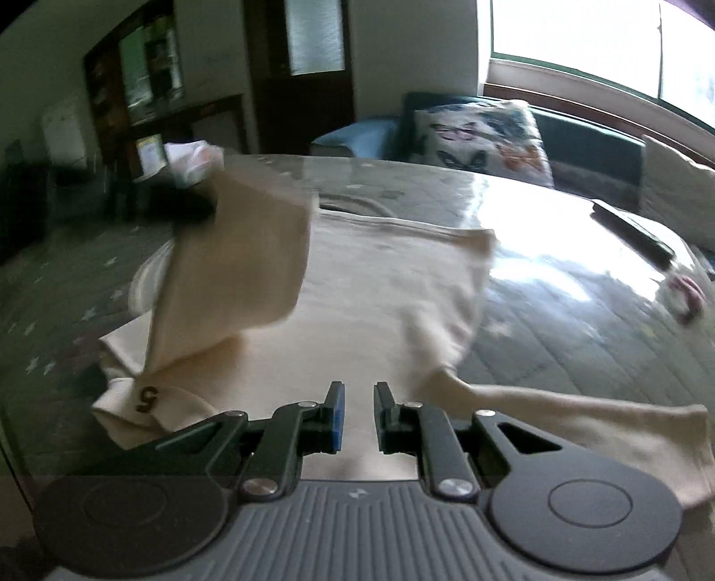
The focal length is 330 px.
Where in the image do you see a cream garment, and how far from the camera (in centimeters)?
[380, 286], 28.8 centimeters

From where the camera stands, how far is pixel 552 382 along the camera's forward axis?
0.662 feet

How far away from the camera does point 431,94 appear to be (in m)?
1.575

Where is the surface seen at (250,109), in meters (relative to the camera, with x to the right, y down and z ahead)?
(-0.840, -1.565, 2.154)

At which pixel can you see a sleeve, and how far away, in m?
(581,416), 0.177 m

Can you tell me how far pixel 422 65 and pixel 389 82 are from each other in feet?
0.791

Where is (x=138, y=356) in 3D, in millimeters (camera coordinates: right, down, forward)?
(-179, 39, 227)

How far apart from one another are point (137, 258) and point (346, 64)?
202.2 centimetres

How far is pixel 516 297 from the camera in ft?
0.897

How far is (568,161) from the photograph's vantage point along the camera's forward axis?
1379 mm

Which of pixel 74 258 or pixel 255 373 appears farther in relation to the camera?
pixel 74 258

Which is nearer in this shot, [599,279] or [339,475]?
[339,475]

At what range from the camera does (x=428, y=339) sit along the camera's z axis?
0.228 metres

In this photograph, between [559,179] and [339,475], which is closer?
[339,475]

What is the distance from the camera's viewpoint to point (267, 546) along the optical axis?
4.0 centimetres

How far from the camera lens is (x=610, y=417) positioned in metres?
0.171

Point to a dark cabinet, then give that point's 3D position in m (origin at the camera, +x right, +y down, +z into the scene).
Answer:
[134, 90], at (-2.948, -2.899, 2.894)

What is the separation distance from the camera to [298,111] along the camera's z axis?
7.248 feet

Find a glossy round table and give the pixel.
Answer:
(559, 313)

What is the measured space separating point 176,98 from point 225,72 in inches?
24.46

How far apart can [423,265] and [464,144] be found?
1.303 meters
